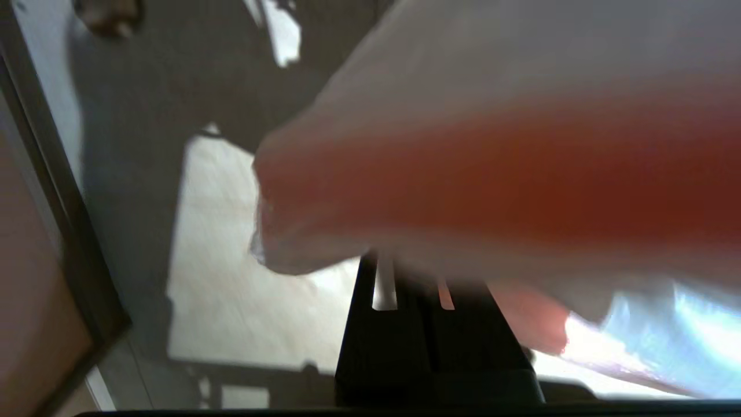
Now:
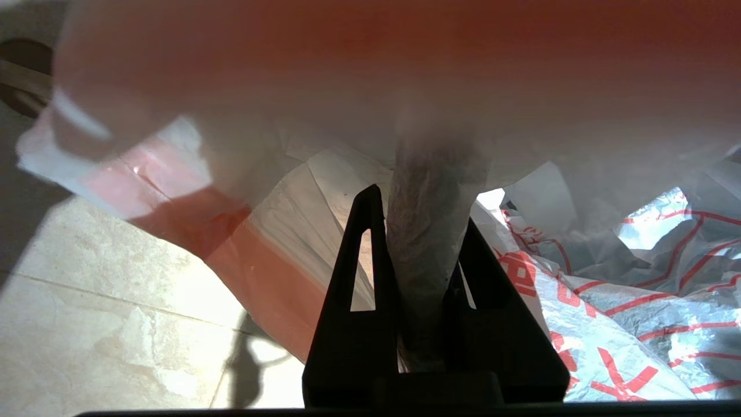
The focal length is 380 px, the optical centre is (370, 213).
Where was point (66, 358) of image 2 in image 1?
[228, 271]
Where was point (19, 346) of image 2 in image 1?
[192, 265]
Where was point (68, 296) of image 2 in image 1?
[209, 211]
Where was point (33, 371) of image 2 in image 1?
[208, 286]
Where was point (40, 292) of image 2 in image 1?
[188, 213]
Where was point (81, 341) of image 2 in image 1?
[234, 253]
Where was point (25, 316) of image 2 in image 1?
[186, 237]
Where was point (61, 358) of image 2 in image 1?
[224, 271]
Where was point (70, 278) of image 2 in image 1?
[205, 193]
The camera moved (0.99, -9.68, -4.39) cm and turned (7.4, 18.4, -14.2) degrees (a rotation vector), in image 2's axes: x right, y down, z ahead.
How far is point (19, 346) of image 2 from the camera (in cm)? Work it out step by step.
In image 1: (192, 265)
Lens distortion: small
Without the rotation = (192, 265) rotated by (-7.4, -18.4, 14.2) degrees = (-14, 260)
Disparity in y = 260 − 346 = -86 px
Pixels from centre = 260 − 213 = 47 px
Depth = (focal length × move down − pixels from centre × move ahead) / disparity = (380 × (-9.68) − 47 × (-4.39)) / (-86) = (-3678.4 − (-206.33)) / (-86) = -3472.07 / (-86) = 40.4 cm
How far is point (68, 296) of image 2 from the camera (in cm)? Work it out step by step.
In image 1: (209, 211)
Lens distortion: small
Without the rotation = (209, 211) rotated by (-7.4, -18.4, 14.2) degrees = (37, 199)
Disparity in y = 199 − 296 = -97 px
Pixels from centre = 199 − 213 = -14 px
Depth = (focal length × move down − pixels from centre × move ahead) / disparity = (380 × (-9.68) − (-14) × (-4.39)) / (-97) = (-3678.4 − 61.46) / (-97) = -3739.86 / (-97) = 38.6 cm
